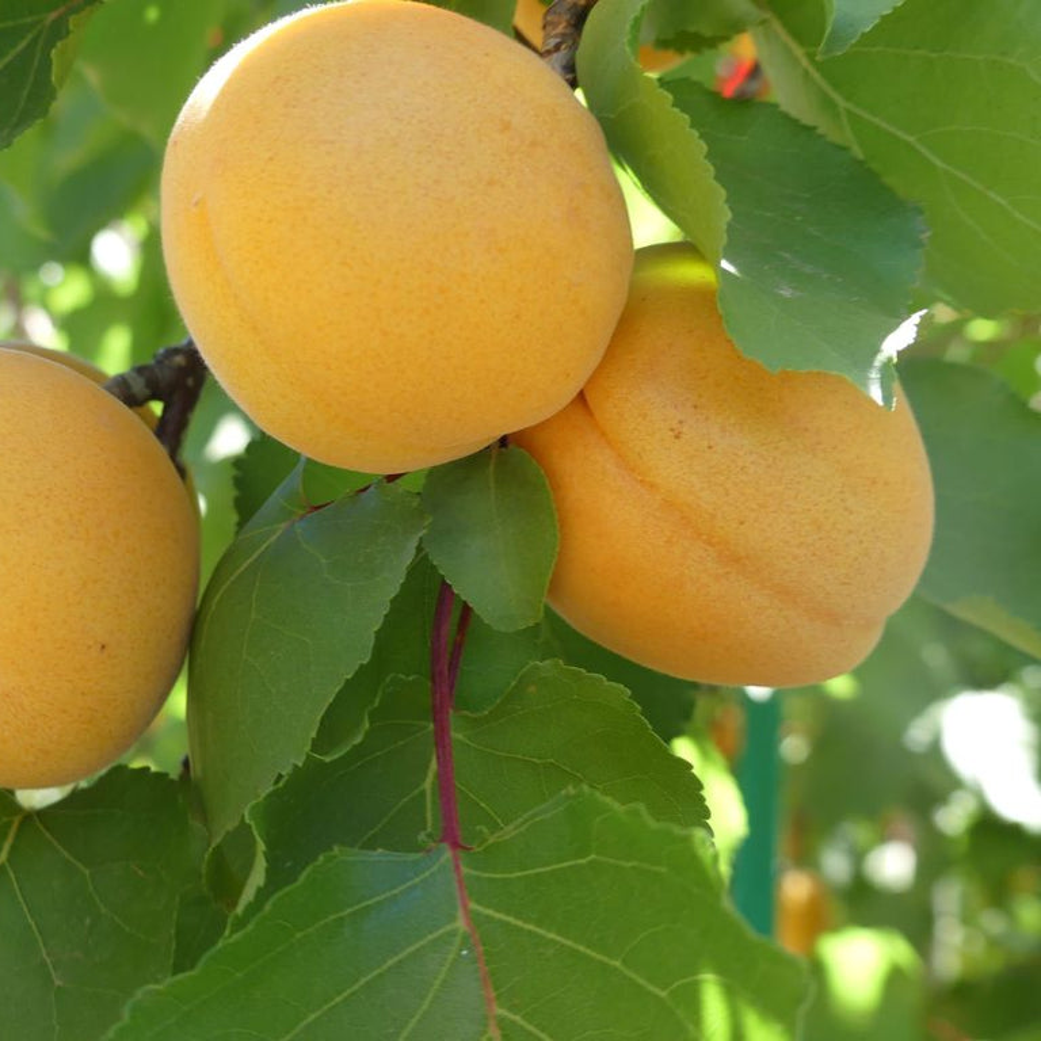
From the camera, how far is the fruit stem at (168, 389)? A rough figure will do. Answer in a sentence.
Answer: The distance from the camera to the fruit stem at (168, 389) is 30 centimetres.
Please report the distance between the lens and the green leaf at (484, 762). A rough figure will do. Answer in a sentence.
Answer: The green leaf at (484, 762) sits 27 centimetres from the camera.
